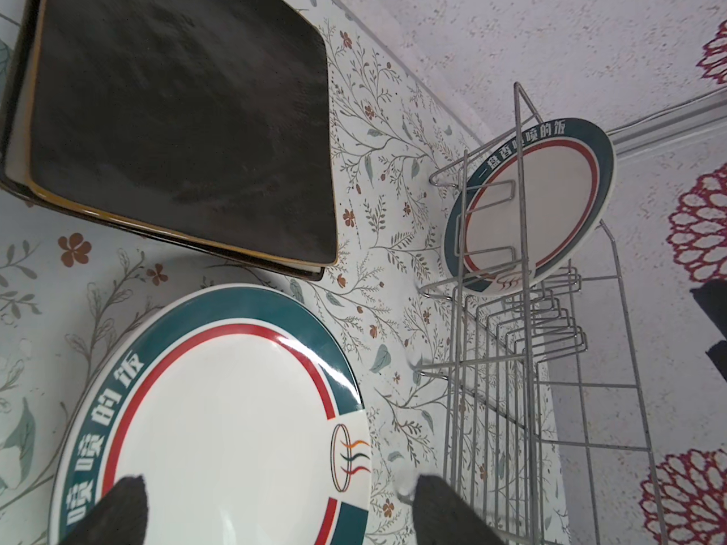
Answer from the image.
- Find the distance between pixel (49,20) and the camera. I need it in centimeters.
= 15.7
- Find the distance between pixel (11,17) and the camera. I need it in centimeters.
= 16.7
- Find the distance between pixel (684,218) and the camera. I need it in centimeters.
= 70.5
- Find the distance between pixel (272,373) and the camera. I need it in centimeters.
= 25.2
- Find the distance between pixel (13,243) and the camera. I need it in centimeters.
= 15.0
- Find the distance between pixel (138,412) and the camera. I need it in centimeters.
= 17.1
